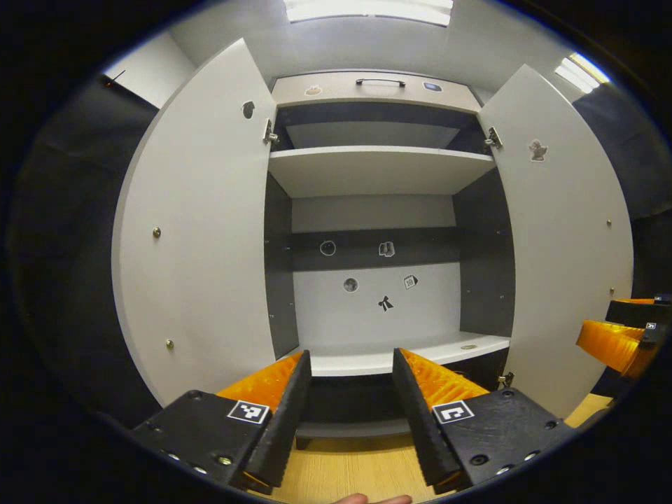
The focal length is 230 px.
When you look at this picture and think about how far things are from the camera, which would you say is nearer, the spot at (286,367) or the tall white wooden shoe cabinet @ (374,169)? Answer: Between the spot at (286,367) and the tall white wooden shoe cabinet @ (374,169), the one more in the foreground is the spot at (286,367).
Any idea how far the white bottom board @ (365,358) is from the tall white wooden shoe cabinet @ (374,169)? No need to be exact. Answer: The vector from the white bottom board @ (365,358) to the tall white wooden shoe cabinet @ (374,169) has a length of 44 centimeters.
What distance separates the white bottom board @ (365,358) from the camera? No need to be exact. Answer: The white bottom board @ (365,358) has a depth from the camera of 40 centimeters.
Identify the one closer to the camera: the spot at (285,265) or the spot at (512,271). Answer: The spot at (285,265) and the spot at (512,271) differ in depth, and the closer of them is the spot at (512,271).
